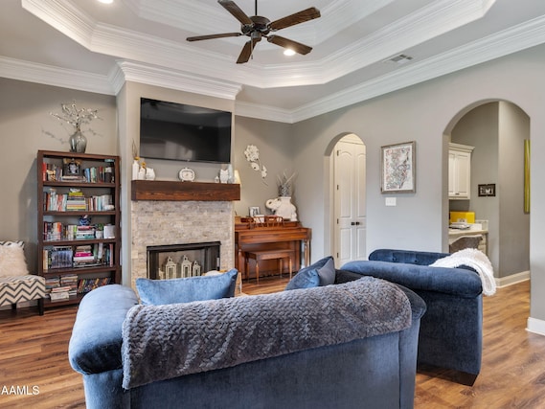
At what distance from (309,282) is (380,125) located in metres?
3.49

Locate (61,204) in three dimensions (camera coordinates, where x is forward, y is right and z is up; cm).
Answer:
(399, -251, 0)

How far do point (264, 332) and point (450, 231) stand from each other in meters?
4.64

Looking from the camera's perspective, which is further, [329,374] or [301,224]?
[301,224]

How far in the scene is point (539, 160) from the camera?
330cm

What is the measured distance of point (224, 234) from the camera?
15.5 ft

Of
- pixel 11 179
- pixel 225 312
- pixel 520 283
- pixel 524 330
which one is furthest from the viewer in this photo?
pixel 520 283

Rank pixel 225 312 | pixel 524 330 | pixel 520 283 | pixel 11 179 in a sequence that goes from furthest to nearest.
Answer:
pixel 520 283, pixel 11 179, pixel 524 330, pixel 225 312

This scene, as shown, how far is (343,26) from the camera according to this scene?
3.76 meters

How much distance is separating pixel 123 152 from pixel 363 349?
3.79m

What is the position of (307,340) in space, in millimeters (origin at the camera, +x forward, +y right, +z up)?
(1327, 135, -524)

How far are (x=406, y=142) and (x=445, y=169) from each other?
22.9 inches

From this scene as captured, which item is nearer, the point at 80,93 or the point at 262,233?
the point at 80,93

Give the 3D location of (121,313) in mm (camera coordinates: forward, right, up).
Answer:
(1331, -598, -431)

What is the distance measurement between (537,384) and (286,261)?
12.6 feet

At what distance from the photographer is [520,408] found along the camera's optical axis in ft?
6.87

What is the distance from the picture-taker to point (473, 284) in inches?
85.9

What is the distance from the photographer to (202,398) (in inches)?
47.6

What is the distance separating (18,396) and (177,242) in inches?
94.2

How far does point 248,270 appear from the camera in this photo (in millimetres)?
5497

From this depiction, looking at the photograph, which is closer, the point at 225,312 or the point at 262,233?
the point at 225,312

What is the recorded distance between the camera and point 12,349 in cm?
283

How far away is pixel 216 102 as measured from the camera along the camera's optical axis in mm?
4729
